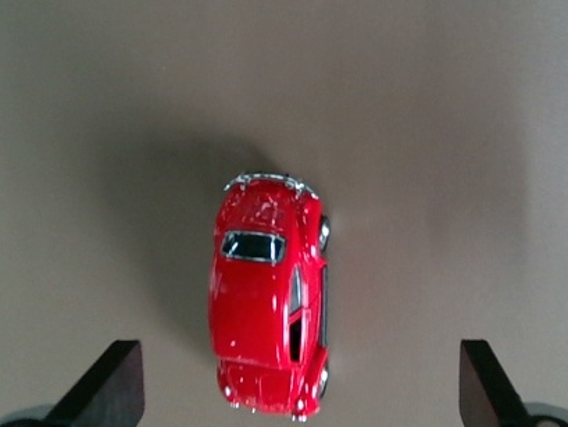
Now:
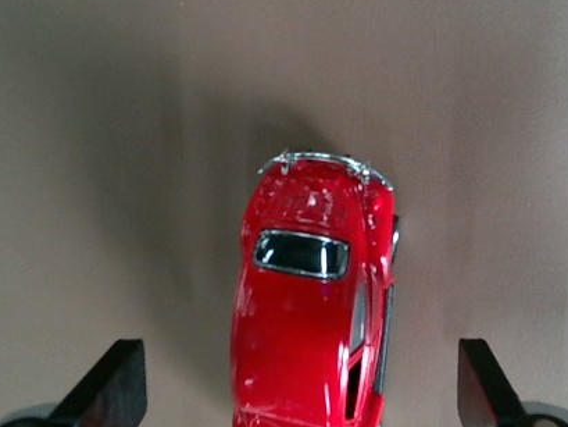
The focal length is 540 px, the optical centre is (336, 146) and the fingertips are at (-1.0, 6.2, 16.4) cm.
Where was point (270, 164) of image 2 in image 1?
[232, 183]
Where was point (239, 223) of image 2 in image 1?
[211, 225]
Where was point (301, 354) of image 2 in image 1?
[258, 319]
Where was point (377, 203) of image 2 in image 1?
[307, 208]
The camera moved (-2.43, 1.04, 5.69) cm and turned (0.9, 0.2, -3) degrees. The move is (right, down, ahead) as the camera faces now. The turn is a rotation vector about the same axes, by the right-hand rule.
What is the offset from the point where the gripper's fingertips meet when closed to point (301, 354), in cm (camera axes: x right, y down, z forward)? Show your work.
Match in image 1: (258, 319)
Lens distortion: small
Corrected for the turn = (258, 319) rotated by (-0.9, -0.2, 3) degrees = (246, 324)
Disparity in x = 246 − 301 = -55 px
Pixels from centre = 246 − 336 = -90 px
Depth = (focal length × move right − pixels from centre × move ahead) ÷ disparity = (540 × (-2.43) − (-90) × 5.69) ÷ (-55) = (-1312.2 − (-512.1)) ÷ (-55) = -800.1 ÷ (-55) = 14.5 cm
Right of the camera = (x − centre x) × depth ÷ focal length = (301 − 336) × 14.5 ÷ 540 = -0.9 cm
Down from the camera = (y − centre y) × depth ÷ focal length = (354 − 146) × 14.5 ÷ 540 = 5.6 cm
From the fingertips = (right, down, depth) − fingertips = (-0.9, 5.6, 14.5) − (-1.0, 6.2, 16.4) = (0.1, -0.6, -1.9) cm
If I closed now, would that point be between the fingertips? yes
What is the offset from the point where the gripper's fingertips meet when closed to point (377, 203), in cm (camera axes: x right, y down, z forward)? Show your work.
Match in image 1: (307, 208)
Lens distortion: small
Corrected for the turn = (307, 208) rotated by (-0.9, -0.2, 3) degrees = (302, 215)
Disparity in x = 302 − 377 = -75 px
Pixels from centre = 302 − 336 = -34 px
Depth = (focal length × move right − pixels from centre × move ahead) ÷ disparity = (540 × (-2.43) − (-34) × 5.69) ÷ (-75) = (-1312.2 − (-193.46)) ÷ (-75) = -1118.74 ÷ (-75) = 14.9 cm
Right of the camera = (x − centre x) × depth ÷ focal length = (377 − 336) × 14.9 ÷ 540 = 1.1 cm
Down from the camera = (y − centre y) × depth ÷ focal length = (203 − 146) × 14.9 ÷ 540 = 1.6 cm
From the fingertips = (right, down, depth) − fingertips = (1.1, 1.6, 14.9) − (-1.0, 6.2, 16.4) = (2.1, -4.6, -1.5) cm
If I closed now, would that point be between the fingertips? no
